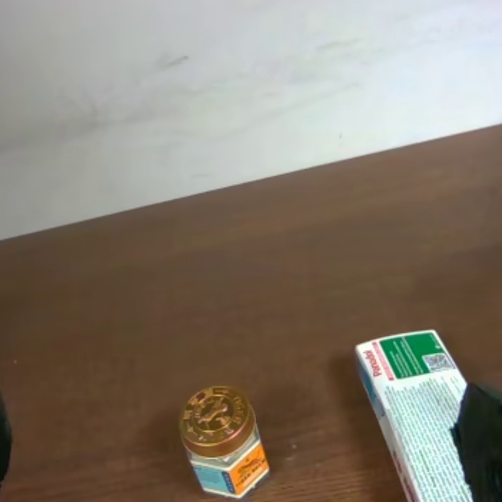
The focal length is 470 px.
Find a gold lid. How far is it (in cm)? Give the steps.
Pixel: (218, 415)
Edge pixels: (181, 438), (249, 405)
Span in the image = √((249 − 181)² + (438 − 405)²) = 76 px
Actual span ≈ 3.9 cm
Depth = focal length × actual span ÷ span in the image = 470 × 3.9 ÷ 76 = 24.1 cm
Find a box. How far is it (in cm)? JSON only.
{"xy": [415, 385], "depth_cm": 25.8}
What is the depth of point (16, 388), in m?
0.377
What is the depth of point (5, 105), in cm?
57.2
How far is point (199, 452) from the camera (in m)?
0.239
